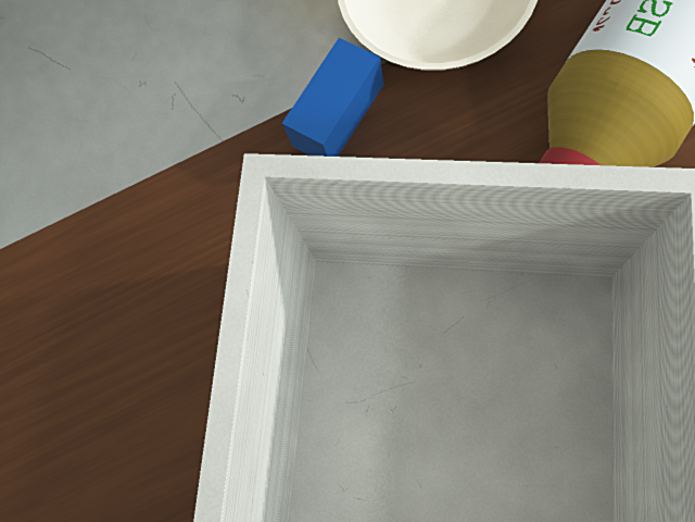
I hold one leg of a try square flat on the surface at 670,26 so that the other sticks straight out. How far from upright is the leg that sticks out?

3°

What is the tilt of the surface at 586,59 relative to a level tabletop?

43°

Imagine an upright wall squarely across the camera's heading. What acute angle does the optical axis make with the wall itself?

17°

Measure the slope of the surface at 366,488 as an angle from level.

0°

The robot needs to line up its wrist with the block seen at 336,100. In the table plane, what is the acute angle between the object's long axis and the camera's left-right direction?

59°

